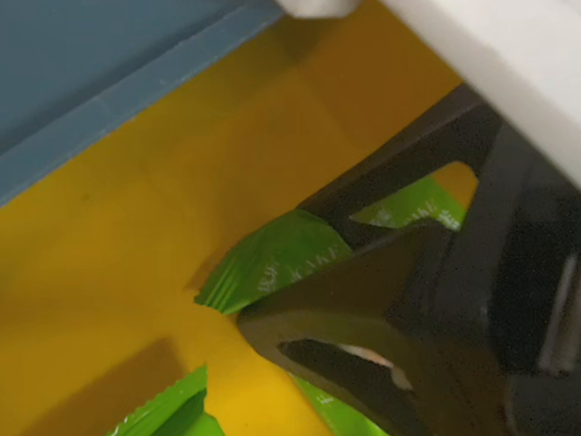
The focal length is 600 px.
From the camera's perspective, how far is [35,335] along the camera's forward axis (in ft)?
0.569

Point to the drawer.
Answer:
(72, 271)

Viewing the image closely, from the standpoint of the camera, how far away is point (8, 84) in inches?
3.89

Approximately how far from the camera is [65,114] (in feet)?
0.332

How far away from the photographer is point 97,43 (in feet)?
0.364

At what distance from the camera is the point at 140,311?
195 mm

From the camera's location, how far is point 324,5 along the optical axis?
0.101m
